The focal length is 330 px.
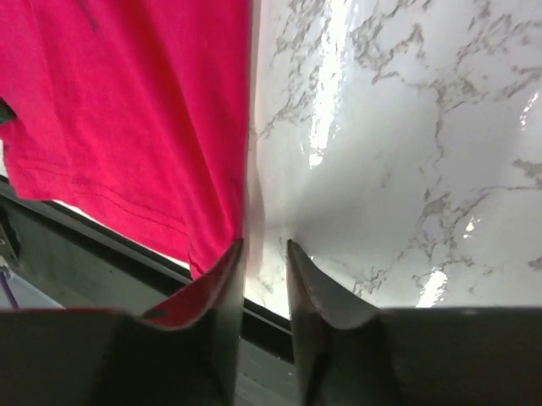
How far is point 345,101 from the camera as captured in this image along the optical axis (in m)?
0.109

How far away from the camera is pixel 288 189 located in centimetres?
13.8

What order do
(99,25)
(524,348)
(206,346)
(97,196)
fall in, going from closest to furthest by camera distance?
(524,348)
(206,346)
(99,25)
(97,196)

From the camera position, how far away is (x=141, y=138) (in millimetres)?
163

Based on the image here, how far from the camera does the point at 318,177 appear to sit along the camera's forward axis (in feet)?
0.420

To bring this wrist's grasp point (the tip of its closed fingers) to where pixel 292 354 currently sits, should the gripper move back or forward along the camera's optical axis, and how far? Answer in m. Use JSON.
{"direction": "forward", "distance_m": 0.047}

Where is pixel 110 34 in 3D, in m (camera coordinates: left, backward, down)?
(0.067, -0.138, -0.071)

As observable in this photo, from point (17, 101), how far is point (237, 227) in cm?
17.1

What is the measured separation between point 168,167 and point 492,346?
0.152 m

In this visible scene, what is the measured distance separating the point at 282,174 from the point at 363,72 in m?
0.050

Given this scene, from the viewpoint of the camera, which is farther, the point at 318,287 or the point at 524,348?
the point at 318,287

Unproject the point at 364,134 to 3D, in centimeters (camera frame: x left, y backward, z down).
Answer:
(-3.2, -11.1, -2.3)

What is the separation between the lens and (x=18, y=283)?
39.8cm

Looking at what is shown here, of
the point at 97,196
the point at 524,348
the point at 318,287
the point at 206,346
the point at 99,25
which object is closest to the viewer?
the point at 524,348

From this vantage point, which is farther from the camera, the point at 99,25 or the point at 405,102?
the point at 99,25

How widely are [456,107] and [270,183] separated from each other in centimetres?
7.4

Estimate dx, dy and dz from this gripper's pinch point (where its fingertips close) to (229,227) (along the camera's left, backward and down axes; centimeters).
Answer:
(1.7, -0.8, -0.9)

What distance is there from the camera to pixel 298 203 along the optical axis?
0.455 feet

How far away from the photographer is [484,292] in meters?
0.116

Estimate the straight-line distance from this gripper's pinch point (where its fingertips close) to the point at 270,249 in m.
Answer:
0.012

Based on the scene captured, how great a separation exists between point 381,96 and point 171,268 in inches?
7.10

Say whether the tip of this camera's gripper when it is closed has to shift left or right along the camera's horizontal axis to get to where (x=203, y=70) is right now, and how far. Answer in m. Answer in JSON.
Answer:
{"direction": "left", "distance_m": 0.023}

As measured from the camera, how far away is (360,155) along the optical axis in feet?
0.379

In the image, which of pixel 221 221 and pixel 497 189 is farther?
pixel 221 221

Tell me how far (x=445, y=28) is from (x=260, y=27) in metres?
0.057

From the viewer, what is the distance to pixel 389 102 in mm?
103

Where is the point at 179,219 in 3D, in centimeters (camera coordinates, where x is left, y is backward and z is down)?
(4.8, -17.6, 0.8)
